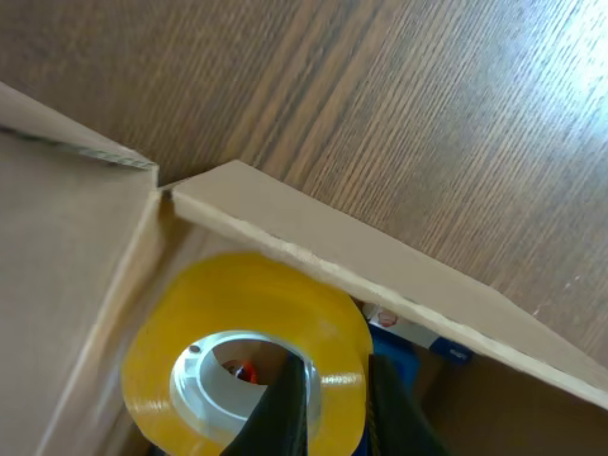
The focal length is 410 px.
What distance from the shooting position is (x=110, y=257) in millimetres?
81

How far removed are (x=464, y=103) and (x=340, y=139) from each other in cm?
5.6

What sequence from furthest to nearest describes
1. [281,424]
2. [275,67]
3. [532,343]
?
[275,67]
[532,343]
[281,424]

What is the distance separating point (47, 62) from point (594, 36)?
0.741ft

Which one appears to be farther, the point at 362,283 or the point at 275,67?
the point at 275,67

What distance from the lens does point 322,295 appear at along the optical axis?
0.091m

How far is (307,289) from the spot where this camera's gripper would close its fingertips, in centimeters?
2.2

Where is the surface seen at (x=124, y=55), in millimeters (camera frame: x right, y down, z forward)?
(-69, -67, 166)

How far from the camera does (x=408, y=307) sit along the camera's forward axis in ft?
0.272

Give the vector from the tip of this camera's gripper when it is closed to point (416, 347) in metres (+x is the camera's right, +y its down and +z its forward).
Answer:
(0.045, 0.023, 0.096)

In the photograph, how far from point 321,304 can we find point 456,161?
0.119 meters

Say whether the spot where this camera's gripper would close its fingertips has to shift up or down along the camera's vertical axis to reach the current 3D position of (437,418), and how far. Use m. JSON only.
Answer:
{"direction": "down", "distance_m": 0.055}

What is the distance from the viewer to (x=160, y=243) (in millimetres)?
97

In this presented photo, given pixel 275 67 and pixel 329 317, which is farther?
pixel 275 67

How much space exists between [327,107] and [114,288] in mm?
118

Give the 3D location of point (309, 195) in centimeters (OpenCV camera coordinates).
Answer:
(0.3, -1.4, 18.0)

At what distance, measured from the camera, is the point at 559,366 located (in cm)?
9.2

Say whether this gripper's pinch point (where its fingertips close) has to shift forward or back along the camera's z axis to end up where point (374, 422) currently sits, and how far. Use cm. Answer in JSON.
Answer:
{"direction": "back", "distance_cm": 2.5}

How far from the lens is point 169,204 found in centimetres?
8.4

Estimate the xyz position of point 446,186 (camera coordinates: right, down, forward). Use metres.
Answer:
(0.064, -0.019, 0.180)

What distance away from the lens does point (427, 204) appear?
0.182 meters

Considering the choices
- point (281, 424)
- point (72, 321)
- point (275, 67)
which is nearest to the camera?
point (281, 424)

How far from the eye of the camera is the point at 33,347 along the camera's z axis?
0.283ft

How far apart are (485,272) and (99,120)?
0.181 metres

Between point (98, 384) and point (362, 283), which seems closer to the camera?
point (362, 283)

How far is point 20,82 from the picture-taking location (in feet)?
0.549

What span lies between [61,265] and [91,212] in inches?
0.49
